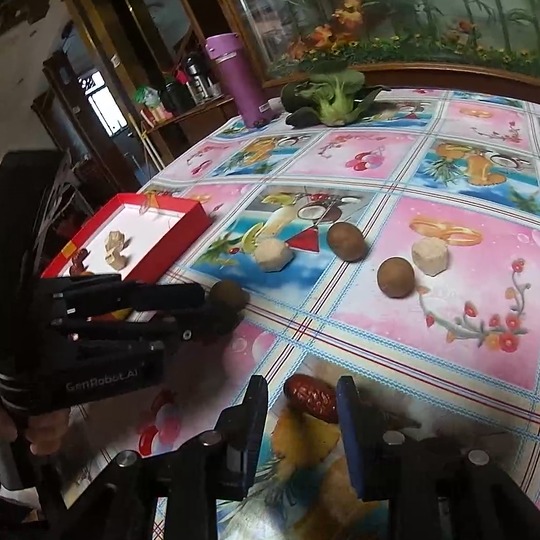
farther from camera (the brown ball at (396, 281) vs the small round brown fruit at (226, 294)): the small round brown fruit
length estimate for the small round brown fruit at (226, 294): 1.0 in
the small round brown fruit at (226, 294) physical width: 0.7 in
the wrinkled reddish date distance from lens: 5.1 in
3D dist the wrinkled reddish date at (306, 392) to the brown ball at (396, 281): 2.9 in
